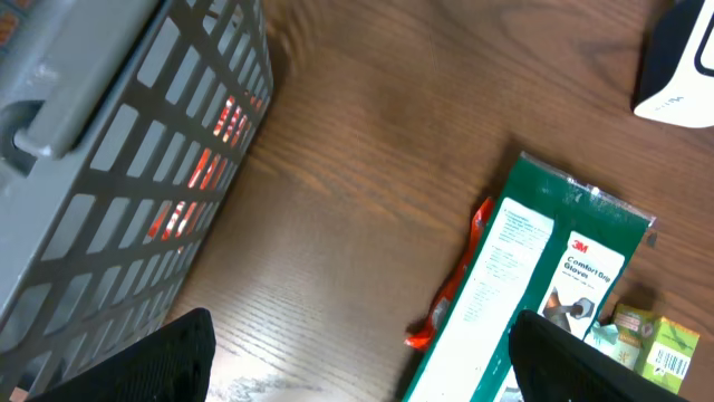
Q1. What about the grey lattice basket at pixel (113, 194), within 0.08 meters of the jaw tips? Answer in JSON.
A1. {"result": false}

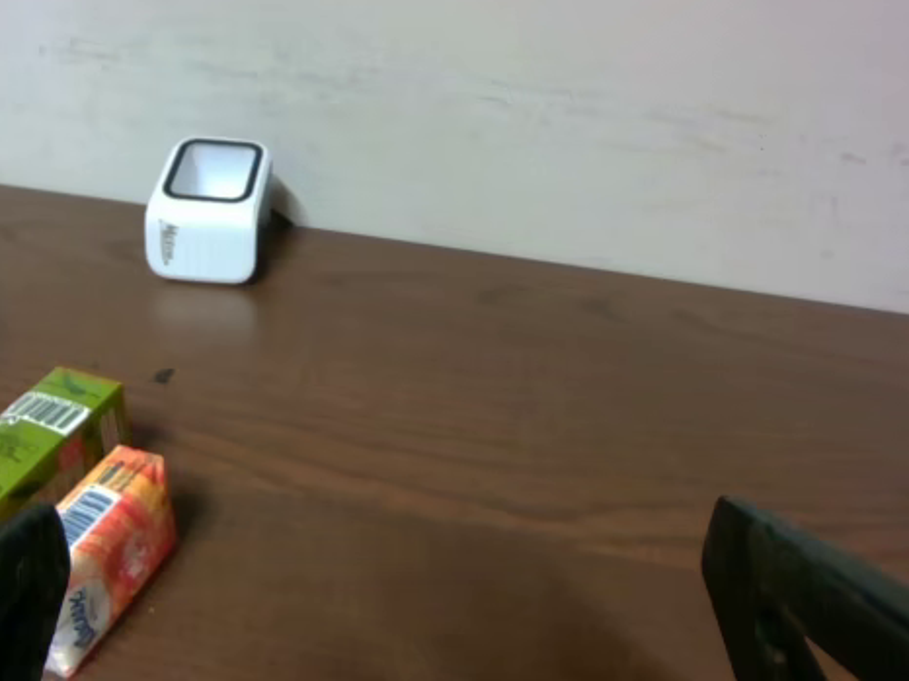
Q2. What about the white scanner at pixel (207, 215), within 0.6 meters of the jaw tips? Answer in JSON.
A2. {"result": true}

